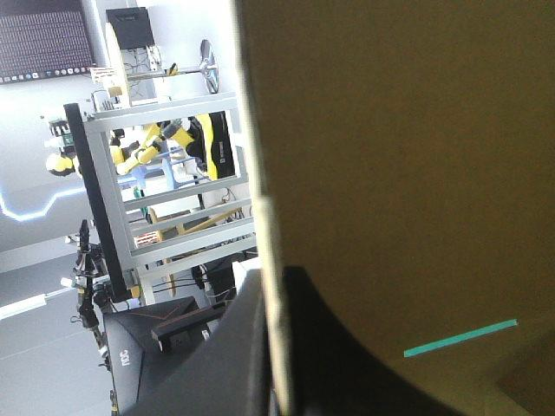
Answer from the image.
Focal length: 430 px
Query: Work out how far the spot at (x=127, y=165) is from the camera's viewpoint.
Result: About 336.8cm from the camera.
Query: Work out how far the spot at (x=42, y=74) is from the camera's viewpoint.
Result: About 440.5cm from the camera.
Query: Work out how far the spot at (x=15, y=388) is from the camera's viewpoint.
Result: About 307.1cm from the camera.
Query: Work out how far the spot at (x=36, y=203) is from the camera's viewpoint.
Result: About 436.8cm from the camera.
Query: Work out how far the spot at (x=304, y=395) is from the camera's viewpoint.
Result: About 6.4cm from the camera.
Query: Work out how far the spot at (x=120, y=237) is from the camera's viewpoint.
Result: About 170.6cm from the camera.
